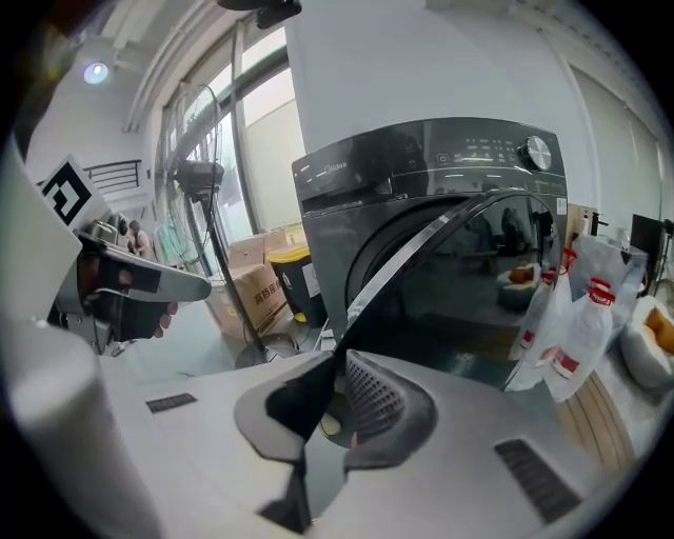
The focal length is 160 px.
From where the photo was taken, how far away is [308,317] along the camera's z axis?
1.13 meters

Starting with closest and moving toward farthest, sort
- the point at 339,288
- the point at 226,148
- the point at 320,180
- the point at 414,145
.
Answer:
the point at 414,145, the point at 320,180, the point at 339,288, the point at 226,148

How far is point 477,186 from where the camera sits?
200 millimetres

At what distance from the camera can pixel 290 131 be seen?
1173 millimetres

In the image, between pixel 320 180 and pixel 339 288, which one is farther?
pixel 339 288

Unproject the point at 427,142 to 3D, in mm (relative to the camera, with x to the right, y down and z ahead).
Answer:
(142, -215, 206)

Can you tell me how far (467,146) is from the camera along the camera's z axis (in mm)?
183

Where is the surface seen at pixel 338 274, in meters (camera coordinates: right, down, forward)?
(-0.009, 0.009, 0.369)

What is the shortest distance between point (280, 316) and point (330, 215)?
128.4 cm

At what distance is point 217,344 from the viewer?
1.08 meters

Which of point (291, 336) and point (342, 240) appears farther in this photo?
point (291, 336)

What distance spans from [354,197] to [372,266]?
0.484 feet

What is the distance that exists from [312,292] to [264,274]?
0.47m

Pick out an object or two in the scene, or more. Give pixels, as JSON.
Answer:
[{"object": "door", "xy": [463, 275]}]

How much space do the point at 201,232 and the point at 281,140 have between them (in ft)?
6.78

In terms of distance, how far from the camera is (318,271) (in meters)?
0.39

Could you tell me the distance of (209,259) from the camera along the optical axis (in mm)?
2272

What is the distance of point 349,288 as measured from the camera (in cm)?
38.1
